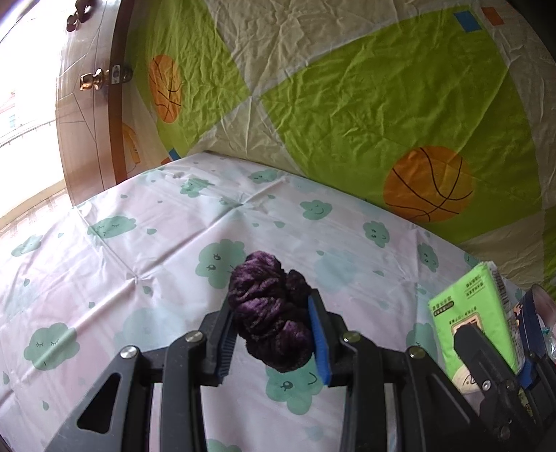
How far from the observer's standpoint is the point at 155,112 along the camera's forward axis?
448 mm

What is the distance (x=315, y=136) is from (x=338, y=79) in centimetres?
10.1

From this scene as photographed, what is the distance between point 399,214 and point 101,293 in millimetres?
423

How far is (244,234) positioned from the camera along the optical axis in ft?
0.808

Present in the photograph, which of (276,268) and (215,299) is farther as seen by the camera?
(215,299)

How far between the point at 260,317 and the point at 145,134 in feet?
2.136

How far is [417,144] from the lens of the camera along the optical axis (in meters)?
0.261

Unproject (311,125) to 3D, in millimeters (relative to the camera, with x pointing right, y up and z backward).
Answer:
(52, 158, -322)

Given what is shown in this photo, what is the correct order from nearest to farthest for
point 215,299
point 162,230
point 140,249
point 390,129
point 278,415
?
1. point 278,415
2. point 215,299
3. point 140,249
4. point 162,230
5. point 390,129

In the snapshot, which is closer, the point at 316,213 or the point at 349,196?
the point at 316,213

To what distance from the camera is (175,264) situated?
19.1cm

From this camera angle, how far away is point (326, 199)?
360 millimetres

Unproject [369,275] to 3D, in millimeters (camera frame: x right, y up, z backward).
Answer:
(101, -54, -225)

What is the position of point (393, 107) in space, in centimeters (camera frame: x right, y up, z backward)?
(16.2, 16.9, -25.0)

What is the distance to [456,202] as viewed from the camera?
0.271 m

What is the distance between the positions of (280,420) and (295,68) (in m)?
0.405

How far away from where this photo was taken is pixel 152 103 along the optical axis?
0.441 meters

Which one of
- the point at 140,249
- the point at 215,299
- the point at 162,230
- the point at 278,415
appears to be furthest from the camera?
the point at 162,230

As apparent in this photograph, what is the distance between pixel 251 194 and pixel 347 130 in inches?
6.85

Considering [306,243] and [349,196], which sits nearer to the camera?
[306,243]

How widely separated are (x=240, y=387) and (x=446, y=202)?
1.213 ft

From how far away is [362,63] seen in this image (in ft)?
0.770

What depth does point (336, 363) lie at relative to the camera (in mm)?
66
